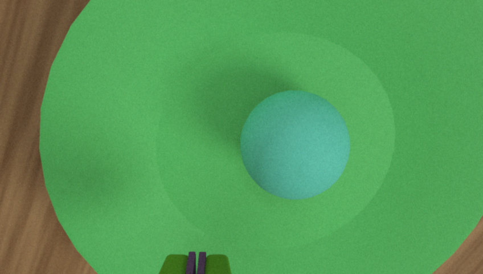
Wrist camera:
If the jaws kept going straight ahead, would they pass within 1 inch of the ball?
nope
Give the distance from the end effector fingertips to the spot at x=411, y=40. No need to be exact.
4 inches
Estimate how far from the lens the spot at x=34, y=239 is. No need to be exact.
7 inches
The spot at x=34, y=239, left of the hand or right of it?
left
